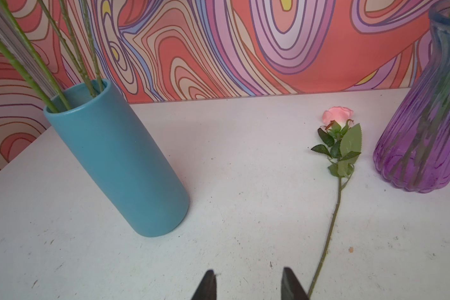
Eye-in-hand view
Question: A tight bounding box around the rose at (x=338, y=114) must grow to also include the blue vase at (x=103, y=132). Which side edge has to be pushed outward, the left or right one?
Answer: Left

Question: To push the rose at (x=338, y=114) closer to the blue vase, which way in the camera image should the gripper shove it, left or right?
Answer: Left

